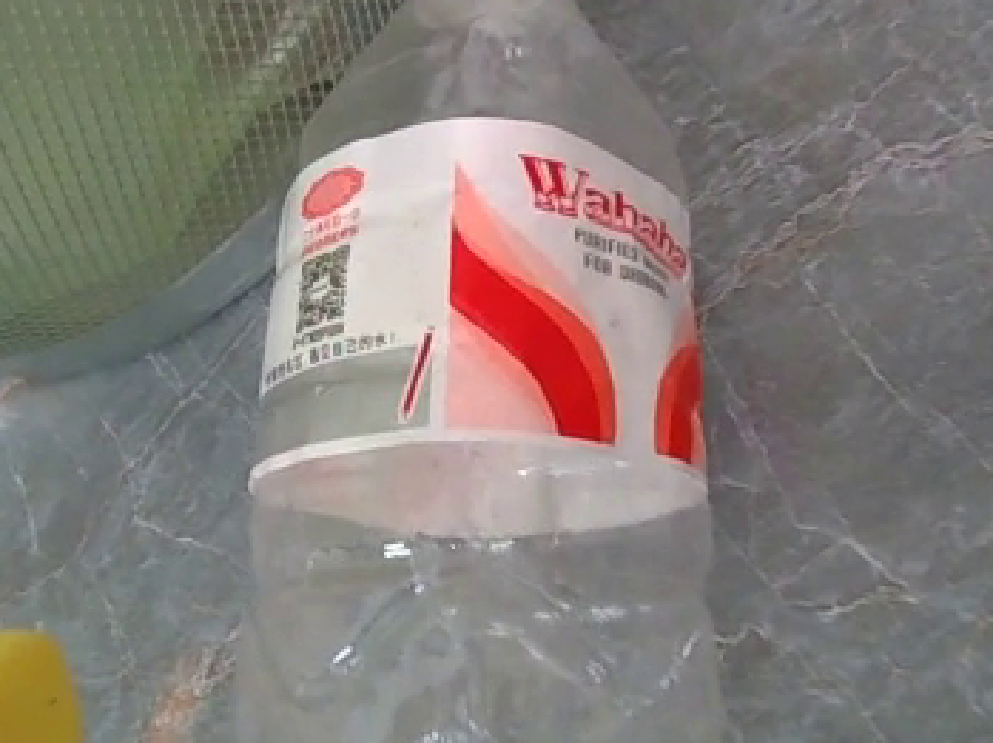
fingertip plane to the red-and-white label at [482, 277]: 67mm
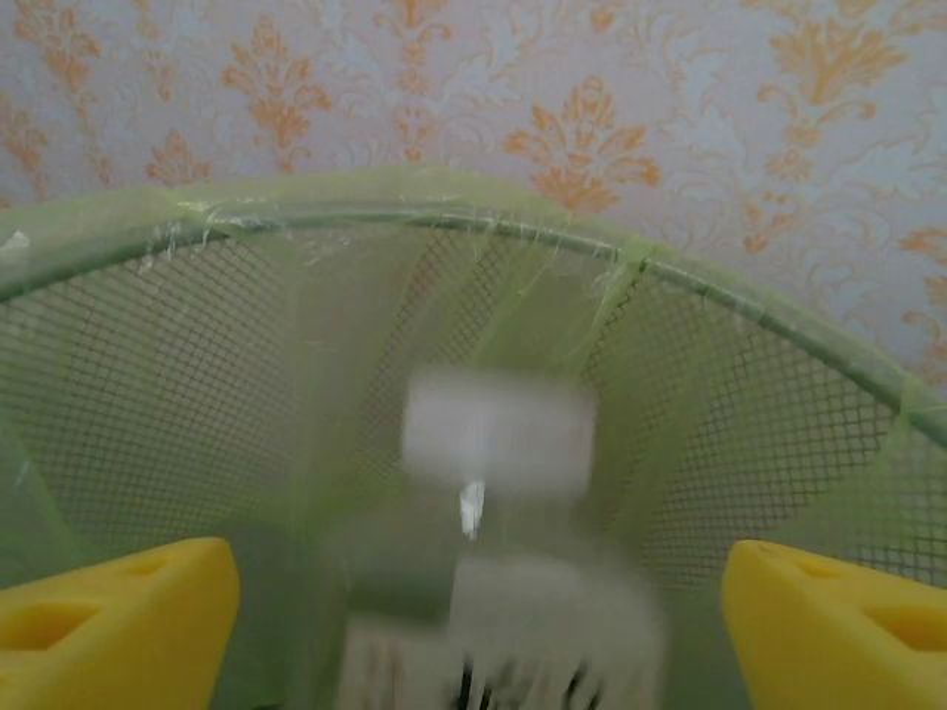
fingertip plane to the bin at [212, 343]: 93mm
